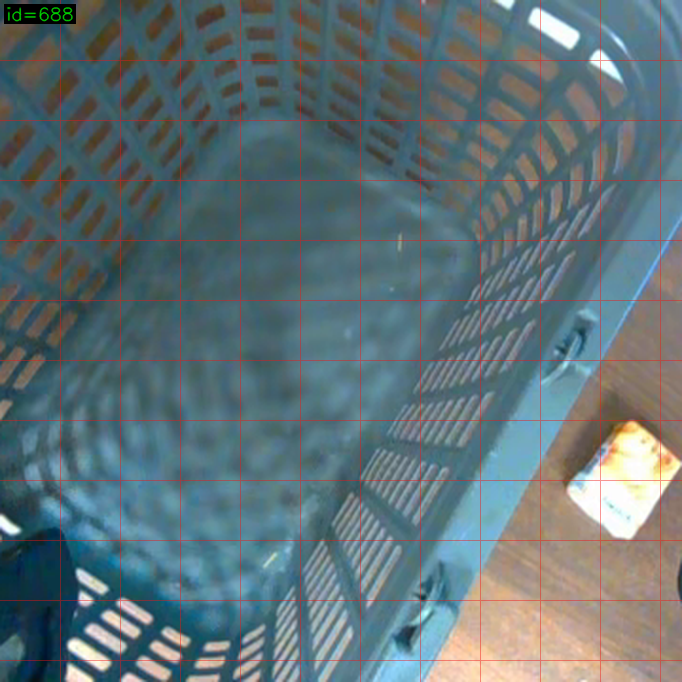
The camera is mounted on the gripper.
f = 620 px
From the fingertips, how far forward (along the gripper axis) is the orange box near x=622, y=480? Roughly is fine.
Along the gripper's pointing direction, the orange box near x=622, y=480 lies ahead of the fingertips by 0.31 m.
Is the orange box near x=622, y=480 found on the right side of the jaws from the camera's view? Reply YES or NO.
YES
